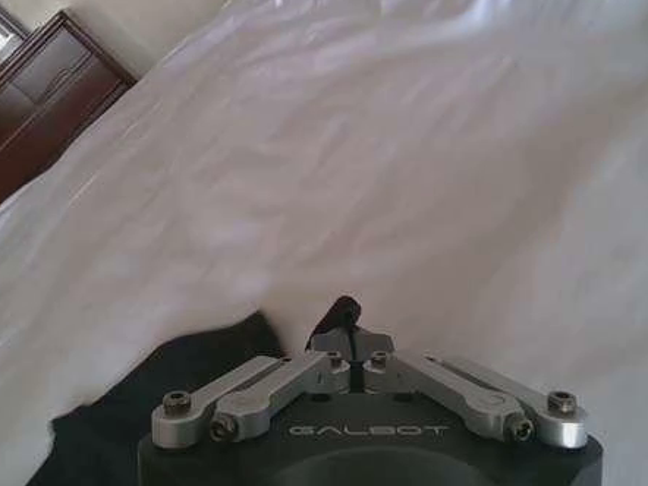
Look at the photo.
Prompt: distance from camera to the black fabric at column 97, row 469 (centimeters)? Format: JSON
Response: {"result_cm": 36.4}

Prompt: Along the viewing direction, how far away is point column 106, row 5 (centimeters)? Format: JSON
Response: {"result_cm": 284.6}

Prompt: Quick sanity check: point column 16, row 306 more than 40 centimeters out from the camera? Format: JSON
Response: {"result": true}

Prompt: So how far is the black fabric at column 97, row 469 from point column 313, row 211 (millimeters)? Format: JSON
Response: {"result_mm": 213}

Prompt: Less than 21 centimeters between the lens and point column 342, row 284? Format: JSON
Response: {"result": false}

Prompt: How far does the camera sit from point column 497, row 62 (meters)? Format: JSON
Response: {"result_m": 0.356}

